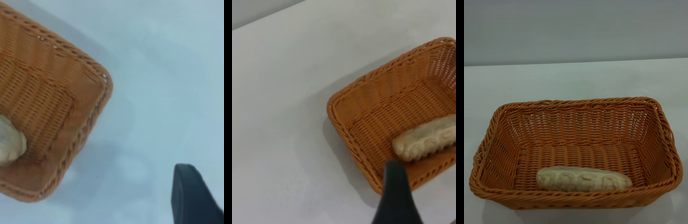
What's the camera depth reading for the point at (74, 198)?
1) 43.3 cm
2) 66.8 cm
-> 1
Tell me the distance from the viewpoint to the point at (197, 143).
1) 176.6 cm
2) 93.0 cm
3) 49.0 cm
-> 3
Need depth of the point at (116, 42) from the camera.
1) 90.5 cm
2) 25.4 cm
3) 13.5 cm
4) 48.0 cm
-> 4
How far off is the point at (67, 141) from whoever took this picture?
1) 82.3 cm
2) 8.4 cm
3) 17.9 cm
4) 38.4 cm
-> 4
